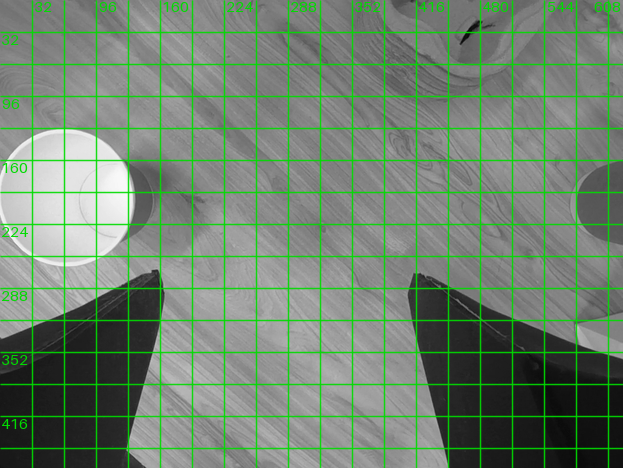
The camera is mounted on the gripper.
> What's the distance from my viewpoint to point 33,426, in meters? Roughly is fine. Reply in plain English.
Around 0.07 metres.
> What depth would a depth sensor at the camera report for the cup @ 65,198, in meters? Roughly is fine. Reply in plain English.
Somewhere near 0.33 metres.
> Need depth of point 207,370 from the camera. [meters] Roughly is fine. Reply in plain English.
I'd estimate 0.37 metres.
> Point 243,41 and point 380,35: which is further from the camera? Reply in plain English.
Probably point 243,41.
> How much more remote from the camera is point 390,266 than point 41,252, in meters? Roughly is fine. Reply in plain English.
Looks like 0.11 metres.
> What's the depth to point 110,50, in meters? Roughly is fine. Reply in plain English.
Roughly 0.35 metres.
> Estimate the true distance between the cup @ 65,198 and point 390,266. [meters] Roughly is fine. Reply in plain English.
It's about 0.27 metres.
